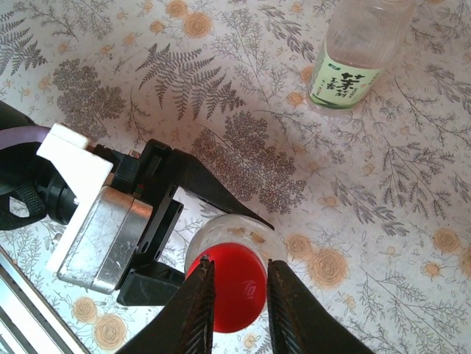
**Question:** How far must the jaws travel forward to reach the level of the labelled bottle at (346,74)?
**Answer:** around 8.2 inches

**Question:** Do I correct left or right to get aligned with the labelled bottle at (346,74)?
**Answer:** right

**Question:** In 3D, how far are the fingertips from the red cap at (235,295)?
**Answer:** around 0.3 inches

